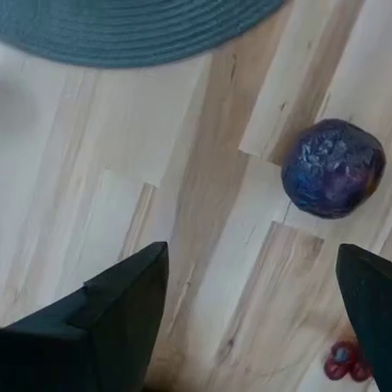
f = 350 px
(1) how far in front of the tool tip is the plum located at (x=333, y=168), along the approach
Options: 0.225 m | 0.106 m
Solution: 0.106 m
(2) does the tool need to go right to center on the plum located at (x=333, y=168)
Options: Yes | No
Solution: Yes
